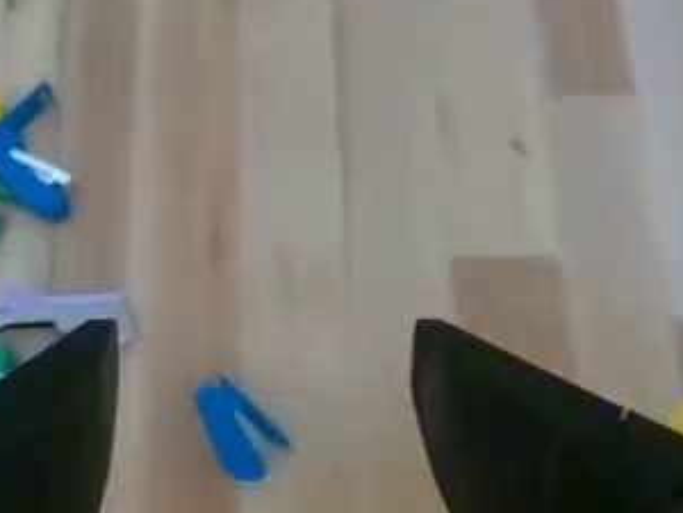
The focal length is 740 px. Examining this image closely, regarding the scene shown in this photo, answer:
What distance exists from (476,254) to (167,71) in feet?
0.501

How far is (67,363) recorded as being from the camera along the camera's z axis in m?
0.084

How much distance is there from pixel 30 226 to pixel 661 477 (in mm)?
267

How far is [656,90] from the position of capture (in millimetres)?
356

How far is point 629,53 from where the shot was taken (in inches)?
14.07

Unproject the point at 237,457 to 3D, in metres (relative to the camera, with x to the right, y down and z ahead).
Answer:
(-0.038, 0.072, 0.268)

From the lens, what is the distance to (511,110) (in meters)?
0.339

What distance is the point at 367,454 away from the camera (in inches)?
11.58

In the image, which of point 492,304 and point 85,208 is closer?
point 85,208

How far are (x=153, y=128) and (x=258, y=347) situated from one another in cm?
10.2

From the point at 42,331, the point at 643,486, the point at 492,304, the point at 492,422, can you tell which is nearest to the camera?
the point at 643,486

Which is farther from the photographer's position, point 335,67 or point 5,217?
point 335,67

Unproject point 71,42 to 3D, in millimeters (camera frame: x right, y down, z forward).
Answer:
(-118, -94, 306)

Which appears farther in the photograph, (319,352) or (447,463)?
(319,352)

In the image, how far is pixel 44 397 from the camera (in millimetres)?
74

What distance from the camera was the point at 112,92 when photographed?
305 mm

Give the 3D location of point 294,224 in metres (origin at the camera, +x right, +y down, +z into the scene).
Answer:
(-0.020, -0.013, 0.308)

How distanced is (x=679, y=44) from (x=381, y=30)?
0.450 ft

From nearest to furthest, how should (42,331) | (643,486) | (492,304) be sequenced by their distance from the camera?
(643,486)
(42,331)
(492,304)

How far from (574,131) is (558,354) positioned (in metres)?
0.098

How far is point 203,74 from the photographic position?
31.5 cm

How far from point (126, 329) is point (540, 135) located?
0.196m

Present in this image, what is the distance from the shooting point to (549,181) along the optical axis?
1.100 ft
